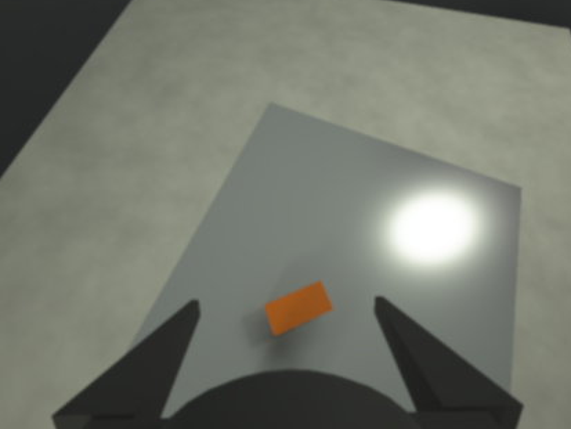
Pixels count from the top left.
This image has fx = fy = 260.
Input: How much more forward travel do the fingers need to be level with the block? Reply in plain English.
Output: The fingertips would draw level with the block after a forward move of 12.8 centimetres.
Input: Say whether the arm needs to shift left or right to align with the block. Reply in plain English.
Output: Horizontally, the block is offset from the gripper to the right.
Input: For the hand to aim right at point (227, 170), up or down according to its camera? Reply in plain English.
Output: In the gripper's camera frame, the direction toward point (227, 170) is up.
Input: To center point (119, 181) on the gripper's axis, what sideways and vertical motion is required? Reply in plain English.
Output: Aligning the claw with point (119, 181) in the tool frame takes 23.2 centimetres left and 1.1 centimetres up.
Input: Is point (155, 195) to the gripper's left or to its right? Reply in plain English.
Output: To bring the tool in line with point (155, 195), nudge it left.
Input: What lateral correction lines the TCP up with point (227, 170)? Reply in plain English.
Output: The left/right displacement of point (227, 170) relative to the tool tip is 8.4 centimetres left.
